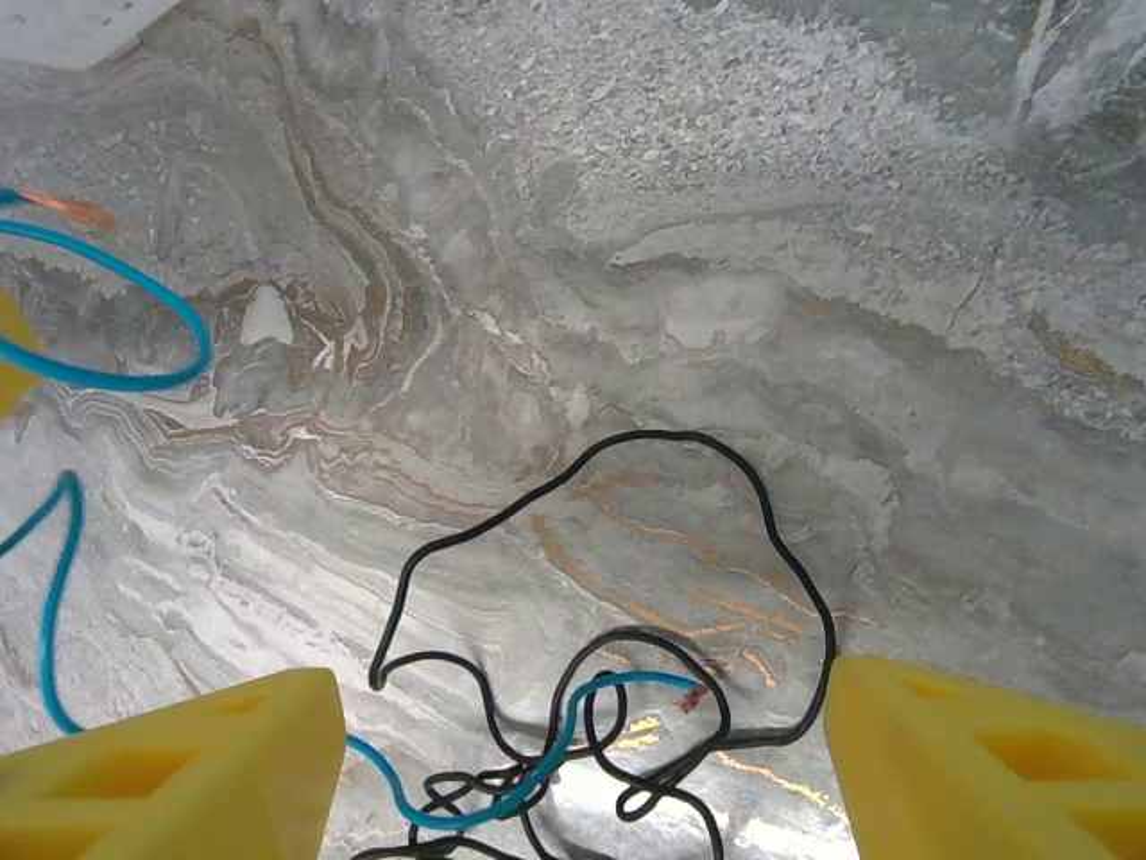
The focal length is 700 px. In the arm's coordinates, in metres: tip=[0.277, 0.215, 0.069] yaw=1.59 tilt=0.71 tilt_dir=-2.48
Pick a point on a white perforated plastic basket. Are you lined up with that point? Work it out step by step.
White perforated plastic basket: pixel (61, 34)
Where the gripper would land if it went straight down: (705, 629)
Offset right in the picture ≈ -0.184 m
Offset up in the picture ≈ 0.173 m
Picture right, in the arm's axes = (cos(yaw), sin(yaw)) = (cos(1.59), sin(1.59)) = (-0.019, 1.000)
Picture up, in the arm's axes = (-sin(yaw), cos(yaw)) = (-1.000, -0.019)
Move = offset right × picture right + offset up × picture up = -0.184 × (-0.019, 1.000) + 0.173 × (-1.000, -0.019) = (-0.170, -0.187) m
Target = tip + move = (0.277, 0.215) + (-0.170, -0.187) = (0.107, 0.028) m
Length of the move = √((-0.170)² + (-0.187)²) = 0.253 m
Lined up (within 0.02 m)? 0.253 ≥ 0.02, so no
